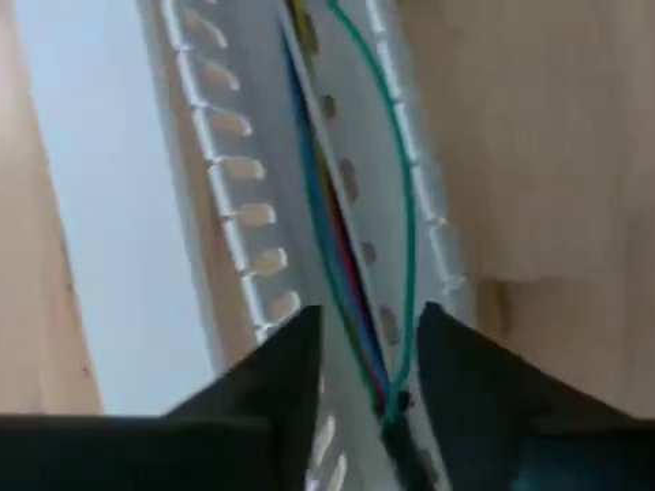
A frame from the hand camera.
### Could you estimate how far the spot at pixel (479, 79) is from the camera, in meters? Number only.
0.135

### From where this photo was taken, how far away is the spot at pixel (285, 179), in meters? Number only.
0.138

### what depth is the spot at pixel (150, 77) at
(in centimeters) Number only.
15.5

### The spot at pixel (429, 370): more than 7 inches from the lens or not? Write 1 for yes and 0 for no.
0

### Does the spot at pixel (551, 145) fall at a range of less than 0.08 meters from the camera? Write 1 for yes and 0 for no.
0

